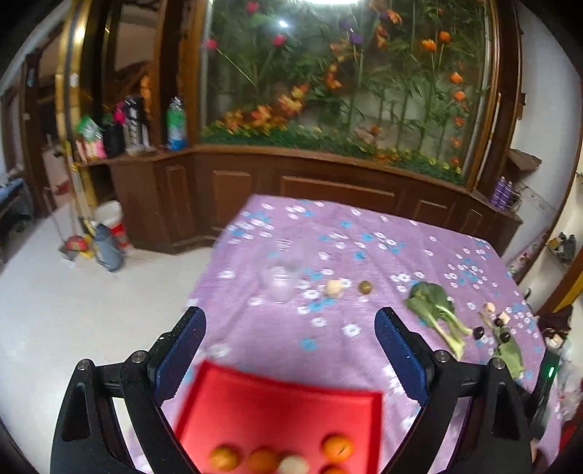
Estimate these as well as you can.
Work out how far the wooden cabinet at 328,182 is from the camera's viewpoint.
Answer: 1.22 metres.
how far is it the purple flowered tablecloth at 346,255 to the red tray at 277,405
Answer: 0.33 metres.
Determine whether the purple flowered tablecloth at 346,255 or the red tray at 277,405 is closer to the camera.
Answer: The red tray.
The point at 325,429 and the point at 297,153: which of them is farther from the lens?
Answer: The point at 297,153.
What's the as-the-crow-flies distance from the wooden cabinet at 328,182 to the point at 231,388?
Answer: 1.16 metres.
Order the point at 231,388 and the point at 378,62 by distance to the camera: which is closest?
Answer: The point at 231,388.
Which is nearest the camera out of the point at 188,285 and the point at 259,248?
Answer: The point at 259,248.
